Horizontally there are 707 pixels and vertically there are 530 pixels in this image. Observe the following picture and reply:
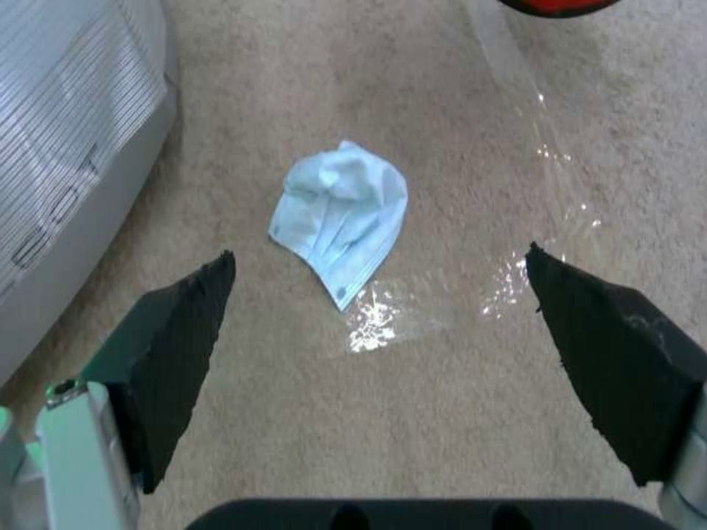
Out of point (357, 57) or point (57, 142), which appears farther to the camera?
point (357, 57)

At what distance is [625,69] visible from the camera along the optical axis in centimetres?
39.3

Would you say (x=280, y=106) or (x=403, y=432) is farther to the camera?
(x=280, y=106)

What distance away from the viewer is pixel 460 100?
0.375 m

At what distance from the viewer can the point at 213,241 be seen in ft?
1.017

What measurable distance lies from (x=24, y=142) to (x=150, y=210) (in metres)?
0.126

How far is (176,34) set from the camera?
0.418m

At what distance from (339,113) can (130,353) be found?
1.059ft

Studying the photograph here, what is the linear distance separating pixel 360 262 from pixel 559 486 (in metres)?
0.181

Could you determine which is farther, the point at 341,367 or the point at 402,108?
the point at 402,108

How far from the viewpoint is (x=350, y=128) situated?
14.17 inches

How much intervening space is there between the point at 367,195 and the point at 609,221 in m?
0.217

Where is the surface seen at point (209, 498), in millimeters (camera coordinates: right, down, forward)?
(-94, 115, 234)

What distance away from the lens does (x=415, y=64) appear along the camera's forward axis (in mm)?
397

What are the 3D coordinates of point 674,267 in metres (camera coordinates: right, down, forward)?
(0.269, 0.002, 0.297)

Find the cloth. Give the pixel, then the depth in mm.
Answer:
(342, 213), 301 mm

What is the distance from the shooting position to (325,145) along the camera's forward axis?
1.154ft

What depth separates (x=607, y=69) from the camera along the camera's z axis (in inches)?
15.50
